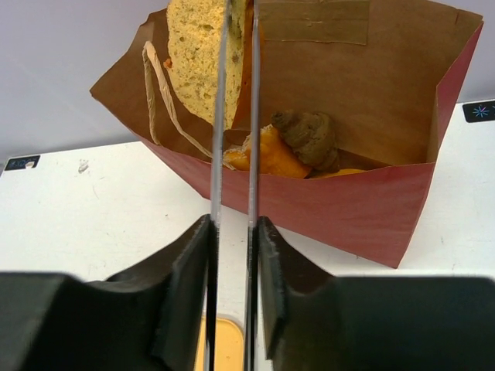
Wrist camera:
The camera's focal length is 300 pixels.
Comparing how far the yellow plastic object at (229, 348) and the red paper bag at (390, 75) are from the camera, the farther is the yellow plastic object.
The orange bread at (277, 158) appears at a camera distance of 38.3 cm.
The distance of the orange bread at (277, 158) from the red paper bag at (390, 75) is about 15.4 cm.
